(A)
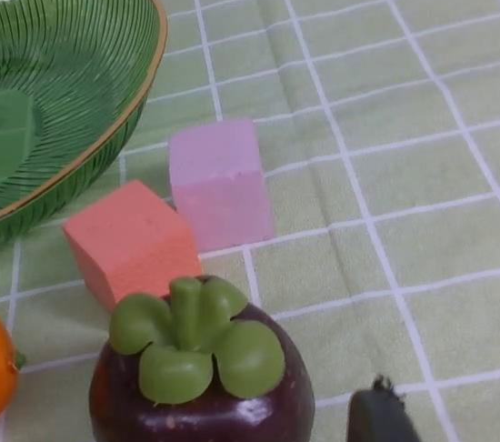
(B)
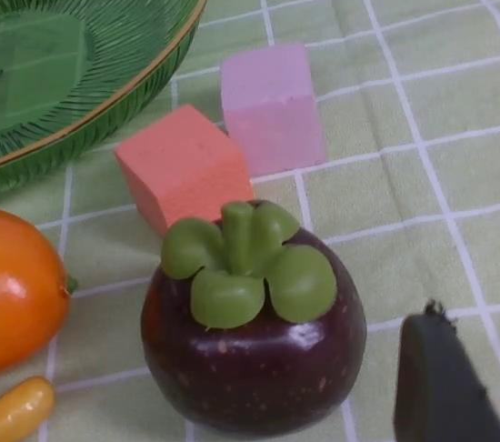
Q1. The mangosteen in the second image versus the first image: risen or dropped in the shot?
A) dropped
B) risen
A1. B)

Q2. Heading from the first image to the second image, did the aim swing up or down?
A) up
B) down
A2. B)

